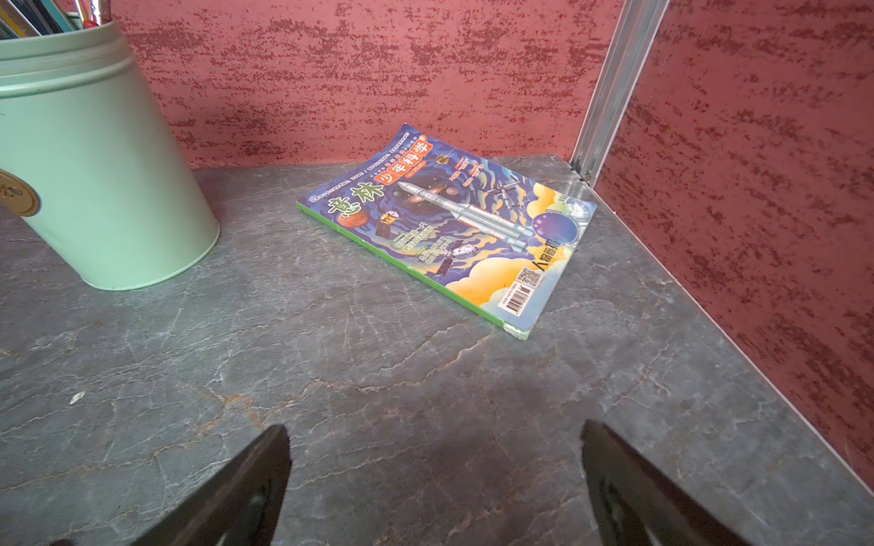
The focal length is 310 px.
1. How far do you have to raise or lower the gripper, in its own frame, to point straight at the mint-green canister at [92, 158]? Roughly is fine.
6 centimetres up
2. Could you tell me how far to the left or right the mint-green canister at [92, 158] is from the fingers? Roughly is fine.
21 centimetres left
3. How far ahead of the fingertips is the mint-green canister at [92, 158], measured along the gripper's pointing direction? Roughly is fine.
14 centimetres
